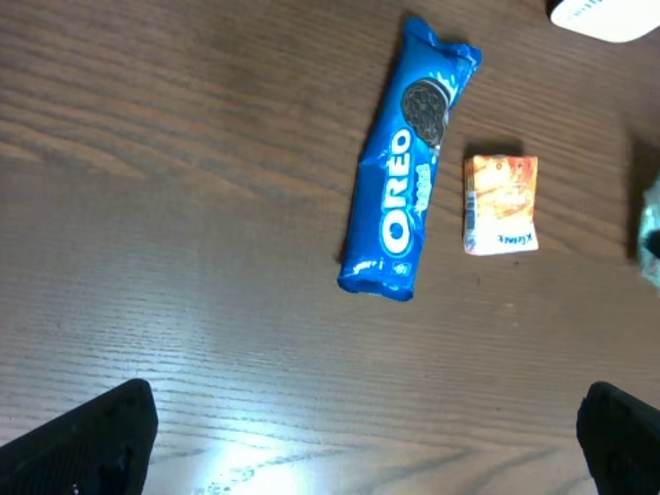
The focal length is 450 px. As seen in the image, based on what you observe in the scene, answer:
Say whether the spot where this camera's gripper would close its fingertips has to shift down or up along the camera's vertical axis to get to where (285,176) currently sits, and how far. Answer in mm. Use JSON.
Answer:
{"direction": "up", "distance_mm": 84}

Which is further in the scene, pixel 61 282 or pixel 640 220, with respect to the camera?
pixel 640 220

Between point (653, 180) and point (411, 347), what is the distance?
276 mm

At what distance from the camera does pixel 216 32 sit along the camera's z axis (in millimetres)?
303

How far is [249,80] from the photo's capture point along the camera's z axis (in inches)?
12.20

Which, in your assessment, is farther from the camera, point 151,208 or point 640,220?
point 640,220

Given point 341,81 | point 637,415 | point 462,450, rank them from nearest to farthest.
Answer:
point 637,415
point 341,81
point 462,450

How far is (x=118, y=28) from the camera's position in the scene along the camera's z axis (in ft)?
0.958

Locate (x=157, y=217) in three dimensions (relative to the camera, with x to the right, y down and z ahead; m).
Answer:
(-0.114, -0.020, 0.306)

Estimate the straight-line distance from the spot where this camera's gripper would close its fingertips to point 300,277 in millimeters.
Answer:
236

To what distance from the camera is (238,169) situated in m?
0.314

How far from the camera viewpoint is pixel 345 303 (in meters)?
0.337

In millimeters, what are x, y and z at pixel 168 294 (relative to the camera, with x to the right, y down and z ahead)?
(-109, 32, 311)

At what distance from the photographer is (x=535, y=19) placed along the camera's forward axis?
1.149 ft

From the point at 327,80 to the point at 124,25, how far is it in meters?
0.134

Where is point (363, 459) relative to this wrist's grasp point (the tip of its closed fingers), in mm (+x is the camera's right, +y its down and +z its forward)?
(20, 134, 256)

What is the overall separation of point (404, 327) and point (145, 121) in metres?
0.235

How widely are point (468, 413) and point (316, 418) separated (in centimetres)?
12.9

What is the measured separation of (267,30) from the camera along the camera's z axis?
0.310m

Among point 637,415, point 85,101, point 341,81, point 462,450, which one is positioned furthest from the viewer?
point 462,450

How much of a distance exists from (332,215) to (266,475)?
0.200 metres

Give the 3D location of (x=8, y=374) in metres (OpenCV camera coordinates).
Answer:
(-0.202, 0.080, 0.296)

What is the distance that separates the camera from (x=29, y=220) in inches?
11.46

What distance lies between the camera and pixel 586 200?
14.73 inches

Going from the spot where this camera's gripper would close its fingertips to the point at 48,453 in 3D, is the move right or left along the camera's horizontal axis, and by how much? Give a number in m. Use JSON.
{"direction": "left", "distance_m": 0.048}

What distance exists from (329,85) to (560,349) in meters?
0.298

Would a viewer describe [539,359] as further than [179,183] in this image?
Yes
